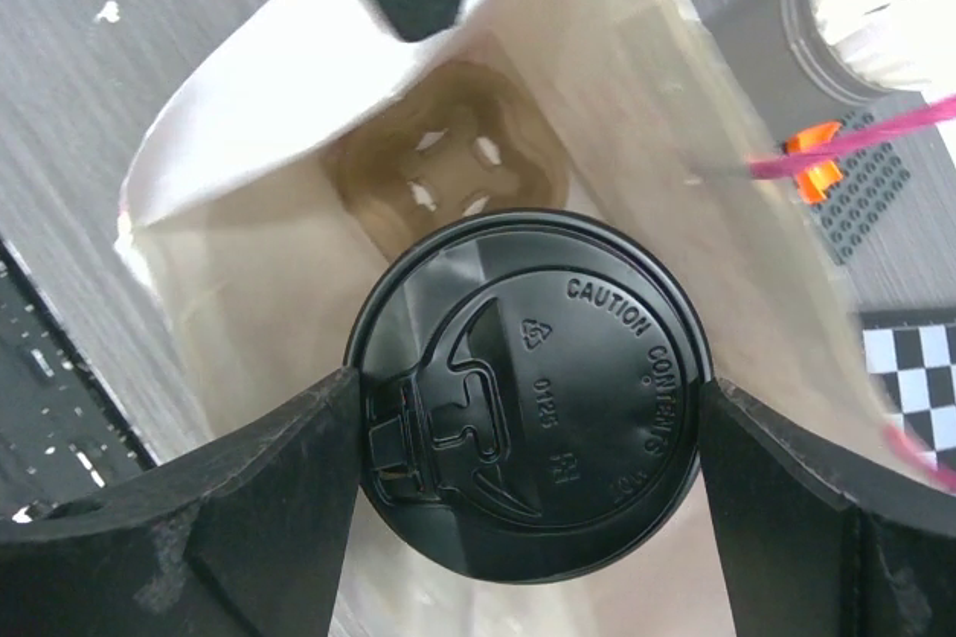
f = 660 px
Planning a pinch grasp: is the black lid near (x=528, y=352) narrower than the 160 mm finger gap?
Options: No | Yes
Yes
